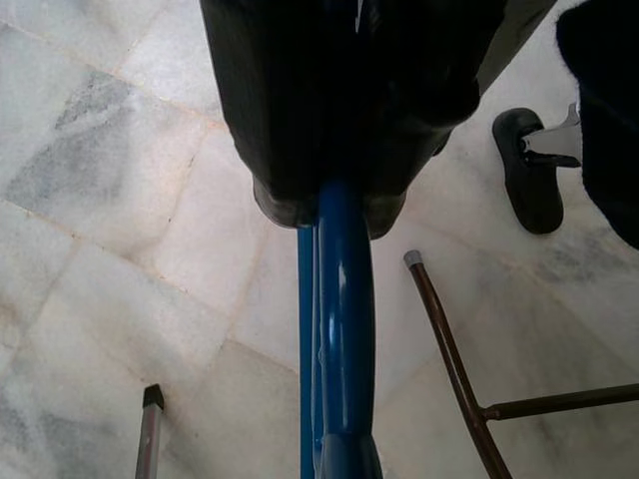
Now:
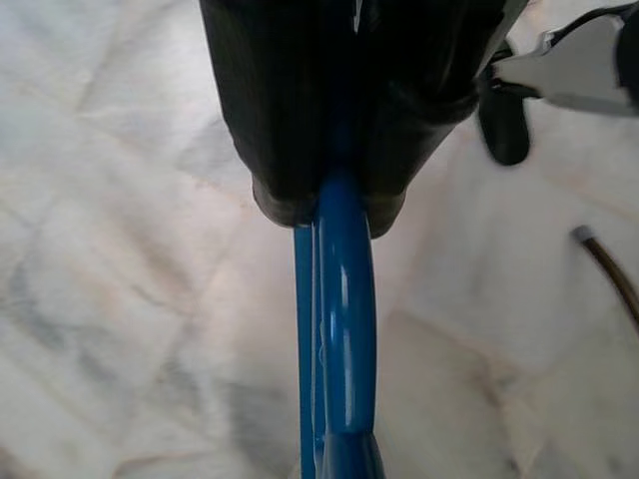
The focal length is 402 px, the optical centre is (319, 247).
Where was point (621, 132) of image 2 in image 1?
[446, 158]
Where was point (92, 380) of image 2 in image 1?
out of view
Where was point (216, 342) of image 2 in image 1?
[45, 376]
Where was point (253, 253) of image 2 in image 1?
[82, 283]
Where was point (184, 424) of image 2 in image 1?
[10, 466]
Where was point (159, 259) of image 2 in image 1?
out of view
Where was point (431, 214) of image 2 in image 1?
[260, 241]
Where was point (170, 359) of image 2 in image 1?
out of view
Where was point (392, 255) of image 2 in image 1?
[222, 284]
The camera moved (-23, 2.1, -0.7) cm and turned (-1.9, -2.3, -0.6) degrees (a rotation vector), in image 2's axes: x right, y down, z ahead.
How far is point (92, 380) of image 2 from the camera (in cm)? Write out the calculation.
Same point in image 1: out of view, so can't triangulate
Depth ≈ 65.4 cm
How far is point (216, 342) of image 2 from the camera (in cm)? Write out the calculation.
Same point in image 1: (45, 376)
Lens distortion: small
Corrected for the turn = (45, 376) rotated by (1.9, 2.3, 0.6) degrees = (69, 356)
Disparity in x = 69 − 216 = -147 px
Pixels from centre = 69 − 319 = -250 px
Depth = (focal length × move right − pixels from centre × move ahead) ÷ disparity = (402 × (-23) − (-250) × (-0.7)) ÷ (-147) = (-9246 − 175) ÷ (-147) = -9421 ÷ (-147) = 64.1 cm
